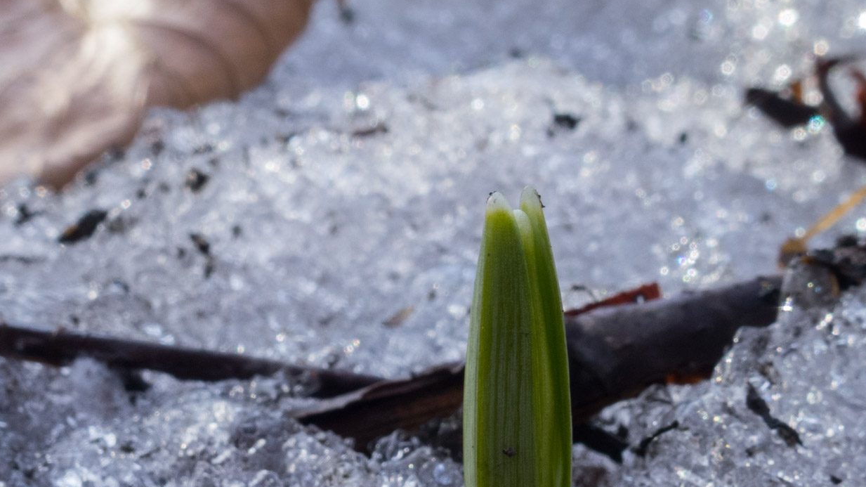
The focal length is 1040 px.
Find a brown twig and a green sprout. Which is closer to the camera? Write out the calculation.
Brown twig: pixel (591, 358), depth ≈ 12.4 cm
Green sprout: pixel (517, 449), depth ≈ 9.1 cm
Depths: 9.1 < 12.4
Answer: green sprout
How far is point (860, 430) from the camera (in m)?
0.126
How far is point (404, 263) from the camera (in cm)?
17.5
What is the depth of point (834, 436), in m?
0.126
